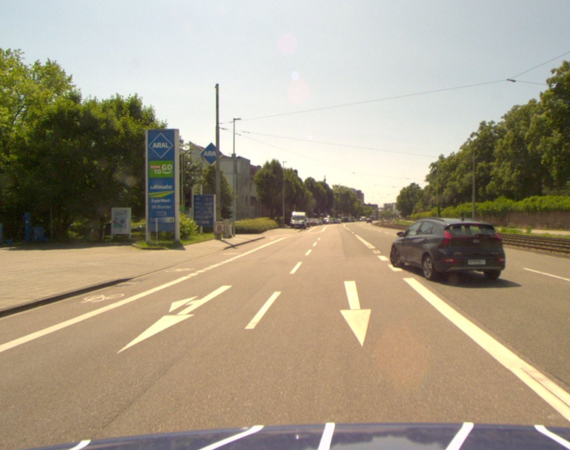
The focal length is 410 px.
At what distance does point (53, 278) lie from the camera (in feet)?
42.4

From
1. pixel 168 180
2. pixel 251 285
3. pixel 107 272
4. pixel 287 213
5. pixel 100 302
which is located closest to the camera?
pixel 100 302

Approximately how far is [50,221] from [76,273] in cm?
2774

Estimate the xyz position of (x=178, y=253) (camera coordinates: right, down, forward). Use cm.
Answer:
(-504, 138, 2078)

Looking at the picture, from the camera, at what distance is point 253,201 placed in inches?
2788

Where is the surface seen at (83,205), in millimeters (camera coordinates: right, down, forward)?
(-14198, -1418, 31274)

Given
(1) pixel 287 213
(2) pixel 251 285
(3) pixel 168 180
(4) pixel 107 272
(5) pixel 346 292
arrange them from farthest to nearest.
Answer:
(1) pixel 287 213
(3) pixel 168 180
(4) pixel 107 272
(2) pixel 251 285
(5) pixel 346 292

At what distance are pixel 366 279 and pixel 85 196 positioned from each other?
25.2 meters

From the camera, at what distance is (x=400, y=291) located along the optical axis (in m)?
8.87

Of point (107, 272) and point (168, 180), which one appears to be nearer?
point (107, 272)

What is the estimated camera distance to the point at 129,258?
18.3 metres

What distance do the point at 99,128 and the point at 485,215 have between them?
148 ft

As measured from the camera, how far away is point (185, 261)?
59.0 ft

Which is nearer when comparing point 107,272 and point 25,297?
point 25,297

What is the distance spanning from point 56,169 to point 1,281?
1785cm

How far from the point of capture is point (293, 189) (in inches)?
2714

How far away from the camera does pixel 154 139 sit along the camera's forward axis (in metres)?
25.4

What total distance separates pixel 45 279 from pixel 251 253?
10038 mm

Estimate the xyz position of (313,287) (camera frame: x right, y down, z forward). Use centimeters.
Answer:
(75, 150, 973)

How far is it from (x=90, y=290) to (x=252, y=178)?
59990 millimetres

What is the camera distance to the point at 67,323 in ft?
25.9

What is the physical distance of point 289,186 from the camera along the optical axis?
6781cm

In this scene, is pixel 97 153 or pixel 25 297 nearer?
pixel 25 297
